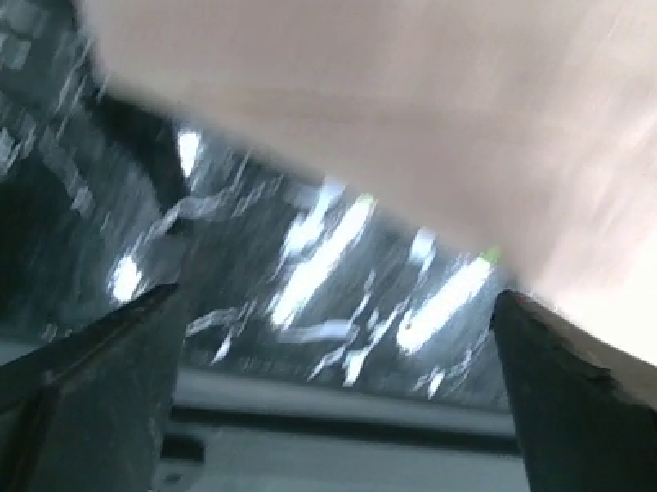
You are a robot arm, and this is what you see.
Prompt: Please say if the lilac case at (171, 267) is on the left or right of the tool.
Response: Not visible.

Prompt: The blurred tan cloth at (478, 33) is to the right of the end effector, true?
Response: Yes.

